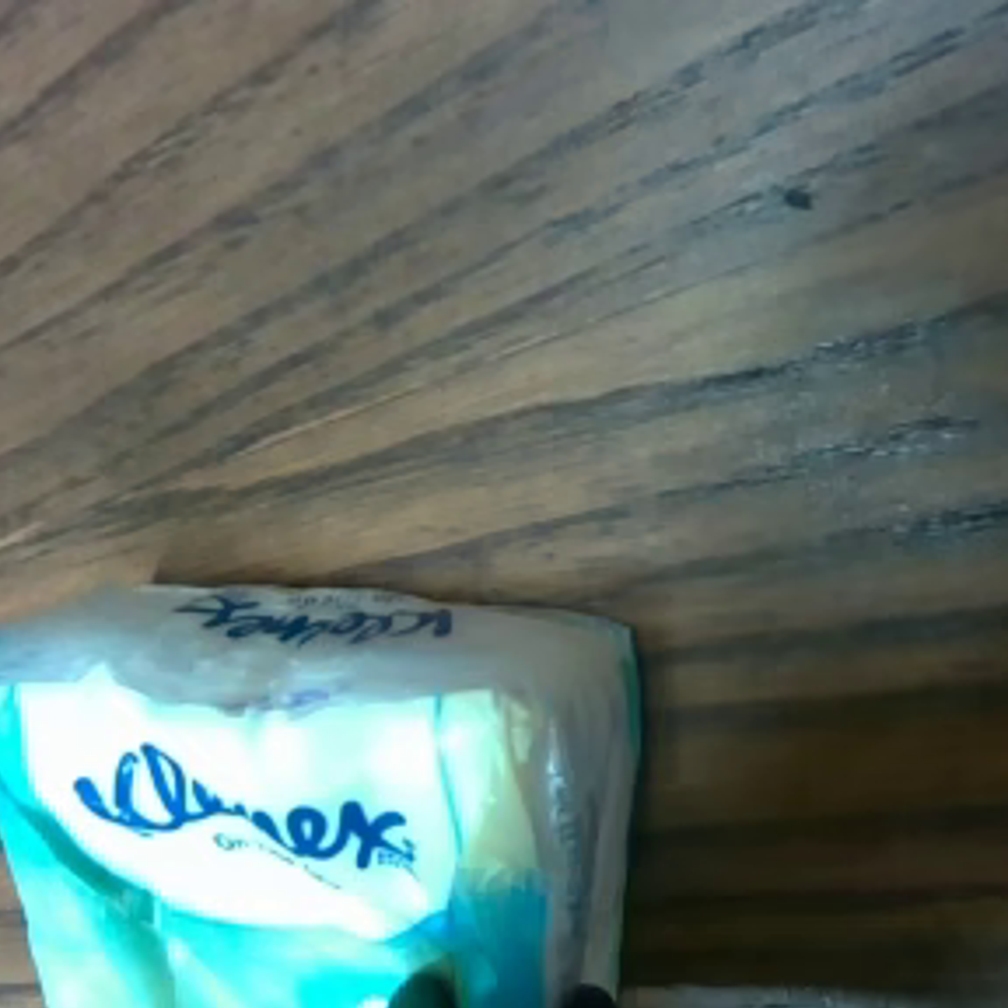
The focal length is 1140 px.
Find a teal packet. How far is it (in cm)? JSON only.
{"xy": [309, 775], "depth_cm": 8.2}
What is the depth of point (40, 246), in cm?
10.6
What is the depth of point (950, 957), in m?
0.091
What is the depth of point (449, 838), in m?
0.081
